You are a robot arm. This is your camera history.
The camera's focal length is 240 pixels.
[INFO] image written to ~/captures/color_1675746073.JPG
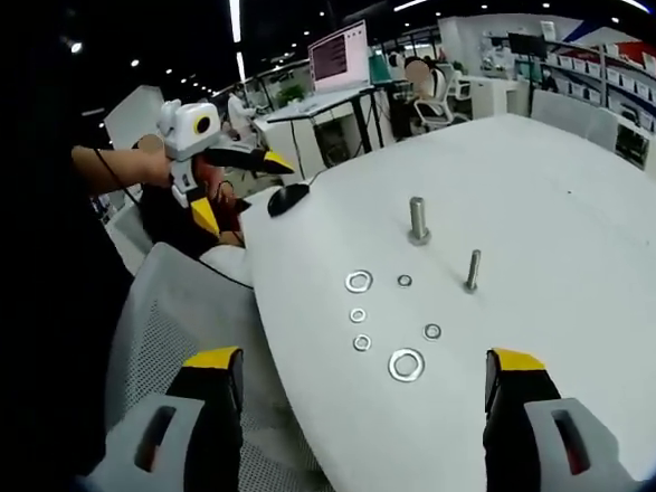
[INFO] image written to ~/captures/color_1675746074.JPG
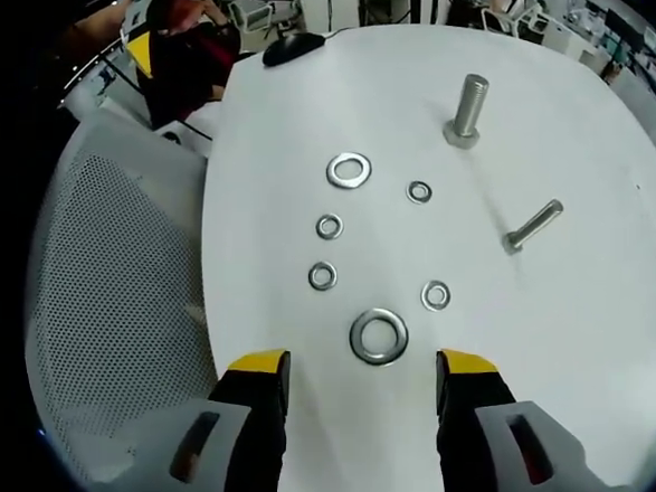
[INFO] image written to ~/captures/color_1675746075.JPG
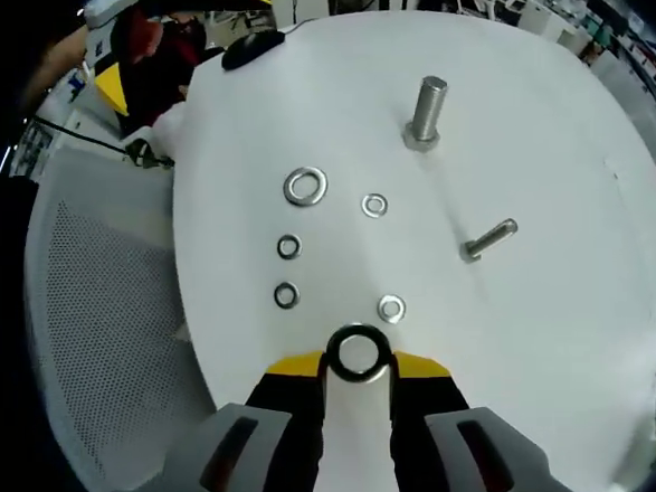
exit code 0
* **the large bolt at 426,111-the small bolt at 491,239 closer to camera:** the small bolt
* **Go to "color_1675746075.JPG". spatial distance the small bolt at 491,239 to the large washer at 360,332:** 9.6 centimetres
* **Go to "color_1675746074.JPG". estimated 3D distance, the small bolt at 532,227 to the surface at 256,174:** 21.8 centimetres
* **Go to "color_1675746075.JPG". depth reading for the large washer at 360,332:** 12.3 centimetres
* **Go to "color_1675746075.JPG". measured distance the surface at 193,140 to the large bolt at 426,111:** 25.1 centimetres
